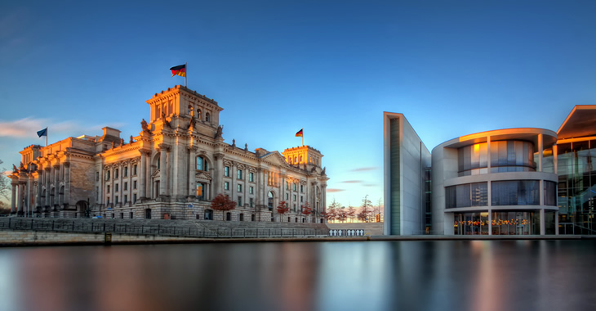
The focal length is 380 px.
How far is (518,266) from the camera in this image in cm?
1605

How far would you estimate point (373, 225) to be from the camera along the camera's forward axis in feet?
189

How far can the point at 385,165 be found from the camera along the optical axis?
174ft

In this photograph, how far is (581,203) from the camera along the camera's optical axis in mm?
57656

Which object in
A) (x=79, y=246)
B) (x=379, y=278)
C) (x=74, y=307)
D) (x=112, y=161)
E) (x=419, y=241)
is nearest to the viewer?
(x=74, y=307)

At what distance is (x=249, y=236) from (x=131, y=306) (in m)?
31.3

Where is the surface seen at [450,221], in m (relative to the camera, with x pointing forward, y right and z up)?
(59.25, 23.77, -10.26)

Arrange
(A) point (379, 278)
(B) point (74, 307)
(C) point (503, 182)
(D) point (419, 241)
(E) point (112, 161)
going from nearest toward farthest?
(B) point (74, 307) < (A) point (379, 278) < (D) point (419, 241) < (C) point (503, 182) < (E) point (112, 161)

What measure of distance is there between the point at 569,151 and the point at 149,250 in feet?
212

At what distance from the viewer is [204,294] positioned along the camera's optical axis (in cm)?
921

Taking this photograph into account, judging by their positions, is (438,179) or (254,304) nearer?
(254,304)

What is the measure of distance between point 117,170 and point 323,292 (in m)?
77.9

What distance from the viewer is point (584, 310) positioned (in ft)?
25.5

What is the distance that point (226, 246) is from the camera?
1142 inches

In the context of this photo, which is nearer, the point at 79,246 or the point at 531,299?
the point at 531,299

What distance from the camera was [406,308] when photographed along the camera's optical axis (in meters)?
7.98

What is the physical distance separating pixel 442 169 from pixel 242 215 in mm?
39676

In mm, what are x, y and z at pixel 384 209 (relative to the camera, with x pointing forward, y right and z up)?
(52344, 11990, -7486)

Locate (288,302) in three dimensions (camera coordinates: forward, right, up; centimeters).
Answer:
(839, -21, -324)

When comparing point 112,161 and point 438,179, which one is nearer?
point 438,179

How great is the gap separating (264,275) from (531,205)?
5099 centimetres

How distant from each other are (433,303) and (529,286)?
4112 mm

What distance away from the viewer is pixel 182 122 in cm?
6712
